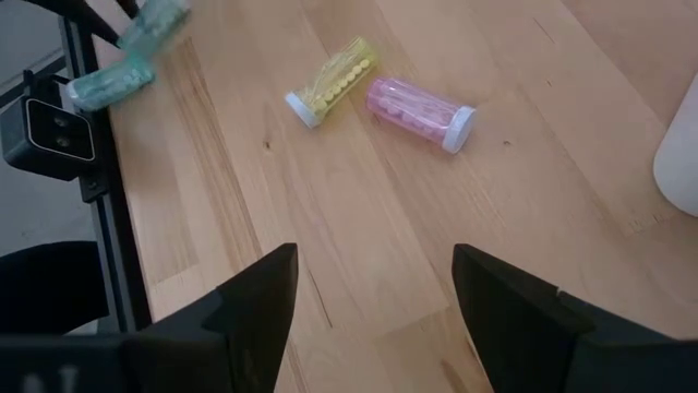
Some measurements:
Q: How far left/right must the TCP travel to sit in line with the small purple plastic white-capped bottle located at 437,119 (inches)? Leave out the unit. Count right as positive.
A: +1.5
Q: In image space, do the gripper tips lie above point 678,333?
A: yes
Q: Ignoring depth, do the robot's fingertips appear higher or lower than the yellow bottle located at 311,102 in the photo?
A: lower
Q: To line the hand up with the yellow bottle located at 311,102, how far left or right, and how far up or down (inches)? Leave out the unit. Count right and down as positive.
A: [-1.4, -1.3]
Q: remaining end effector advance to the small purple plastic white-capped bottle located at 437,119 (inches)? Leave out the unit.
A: 4.1
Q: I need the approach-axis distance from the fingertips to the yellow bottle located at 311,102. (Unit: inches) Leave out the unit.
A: 5.3
